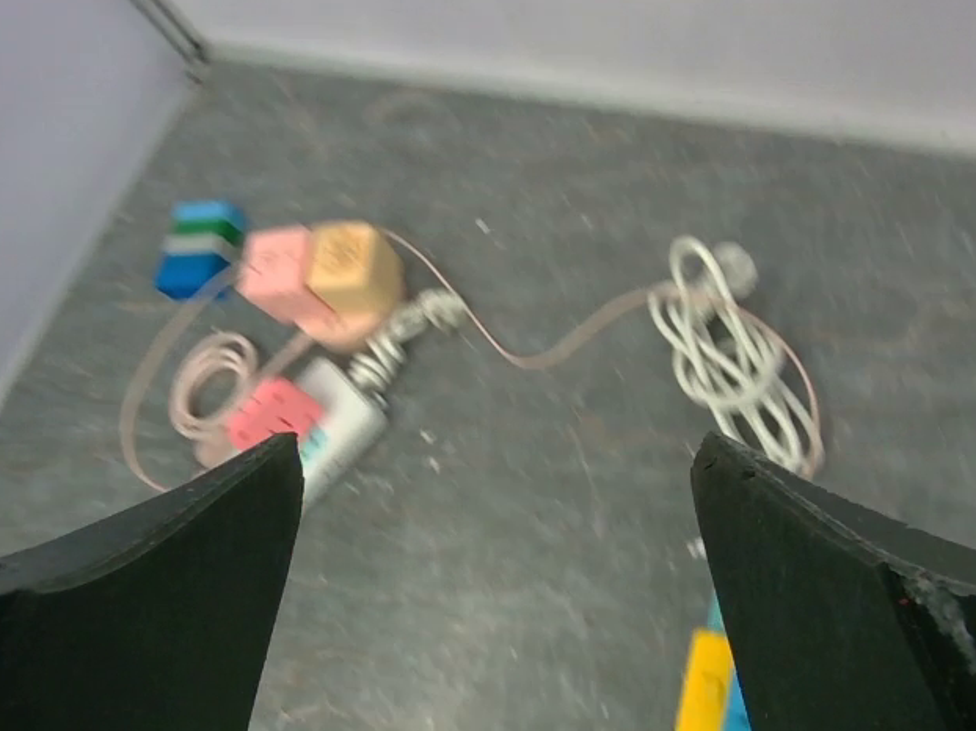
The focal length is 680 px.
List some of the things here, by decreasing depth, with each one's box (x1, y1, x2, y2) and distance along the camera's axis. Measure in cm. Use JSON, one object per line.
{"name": "blue and green block", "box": [155, 201, 248, 300], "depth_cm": 68.2}
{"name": "beige cord", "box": [119, 229, 824, 491], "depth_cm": 64.7}
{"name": "orange wooden block", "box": [295, 306, 395, 353], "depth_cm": 59.8}
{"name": "pink block", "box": [237, 226, 331, 323], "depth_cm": 56.6}
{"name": "pink block", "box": [228, 378, 323, 450], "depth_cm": 53.0}

